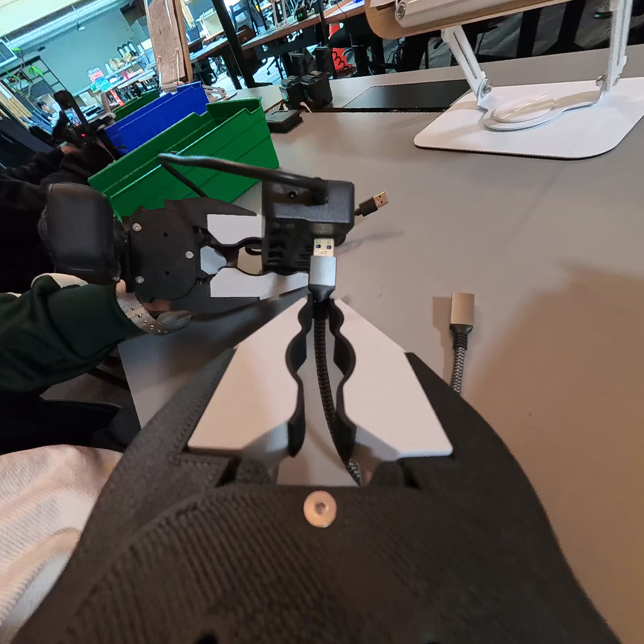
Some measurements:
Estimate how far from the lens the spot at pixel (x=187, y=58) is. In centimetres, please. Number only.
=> 89.4
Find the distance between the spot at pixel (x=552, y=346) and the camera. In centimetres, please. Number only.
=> 17.9
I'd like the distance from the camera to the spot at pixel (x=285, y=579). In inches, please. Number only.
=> 1.6
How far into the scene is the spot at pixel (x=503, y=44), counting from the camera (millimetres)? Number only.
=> 2284
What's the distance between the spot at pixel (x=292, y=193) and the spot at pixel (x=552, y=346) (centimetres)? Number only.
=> 19.1
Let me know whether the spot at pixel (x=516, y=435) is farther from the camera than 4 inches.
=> yes
